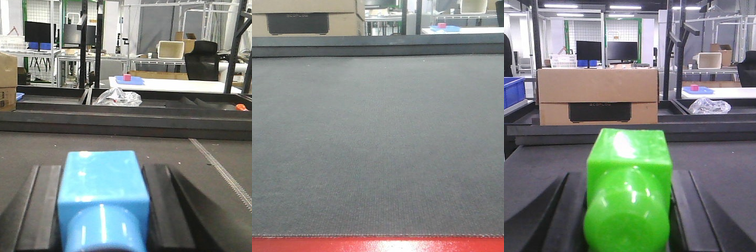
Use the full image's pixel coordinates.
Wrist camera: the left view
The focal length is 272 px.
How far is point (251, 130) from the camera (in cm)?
101.5
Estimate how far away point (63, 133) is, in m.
0.996
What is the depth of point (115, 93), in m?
1.742
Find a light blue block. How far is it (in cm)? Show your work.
Location: (102, 183)
Opposite edges: (57, 201), (149, 201)
Apparent size = 149 − 57 = 92 px
Physical size ≈ 2.8 cm
Distance from the camera = focal length × physical size ÷ apparent size = 272 × 2.8 ÷ 92 = 8.3 cm
